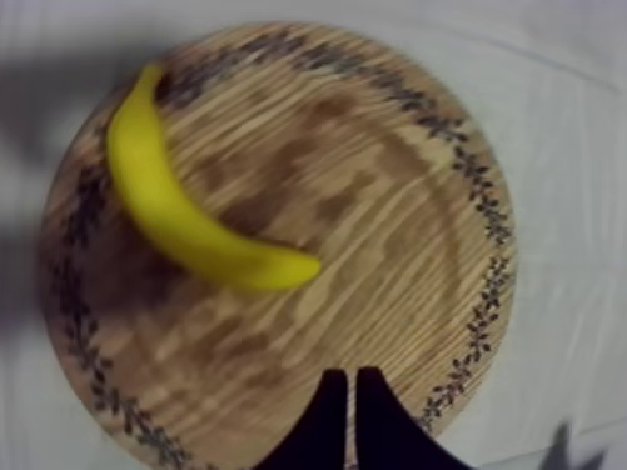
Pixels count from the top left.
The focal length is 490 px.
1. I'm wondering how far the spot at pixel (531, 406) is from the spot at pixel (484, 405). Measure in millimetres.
About 50 mm, straight-line.
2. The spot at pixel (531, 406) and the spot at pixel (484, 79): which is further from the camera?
My answer is the spot at pixel (531, 406).
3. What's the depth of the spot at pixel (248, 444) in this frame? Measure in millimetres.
Maybe 281 mm.
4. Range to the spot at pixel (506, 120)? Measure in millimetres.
Its depth is about 301 mm.
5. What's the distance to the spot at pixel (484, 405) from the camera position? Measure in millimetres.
Roughly 324 mm.
